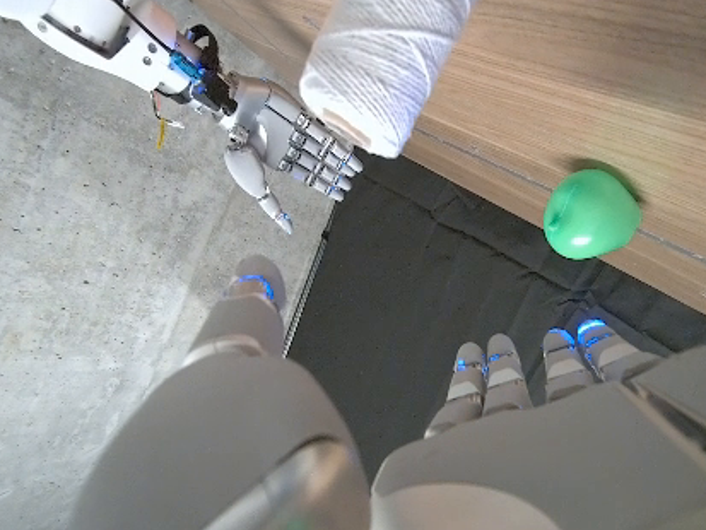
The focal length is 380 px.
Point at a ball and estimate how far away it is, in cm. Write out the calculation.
Pixel: (594, 214)
Edge pixels: (557, 185), (619, 247)
Apparent size = √((619 - 557)² + (247 - 185)²) = 88 px
Real size ≈ 7.2 cm
Distance from the camera = focal length · real size / apparent size = 380 · 7.2 / 88 = 31.1 cm
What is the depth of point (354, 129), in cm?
15.4
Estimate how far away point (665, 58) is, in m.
0.18
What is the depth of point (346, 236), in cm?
118.5
